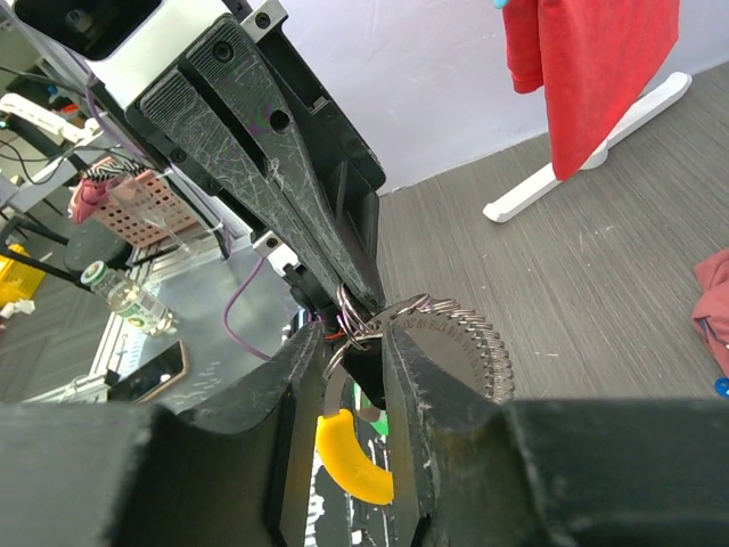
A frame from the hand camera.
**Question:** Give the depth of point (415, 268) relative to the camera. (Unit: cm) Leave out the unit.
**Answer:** 68.9

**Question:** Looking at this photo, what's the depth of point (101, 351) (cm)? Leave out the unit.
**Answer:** 88.0

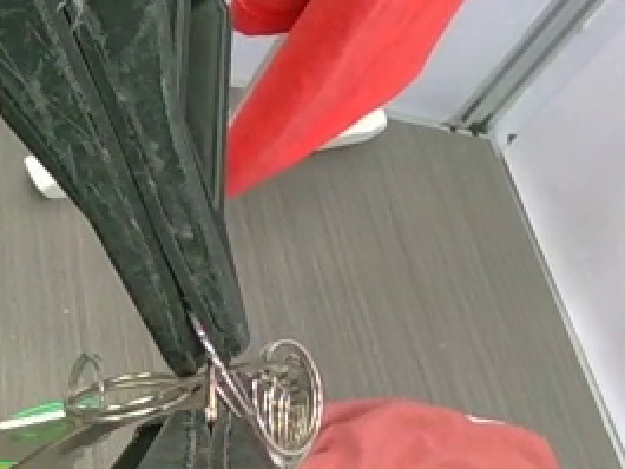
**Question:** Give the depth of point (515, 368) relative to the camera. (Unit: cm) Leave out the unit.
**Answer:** 82.2

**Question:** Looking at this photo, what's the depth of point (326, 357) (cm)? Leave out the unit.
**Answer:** 72.8

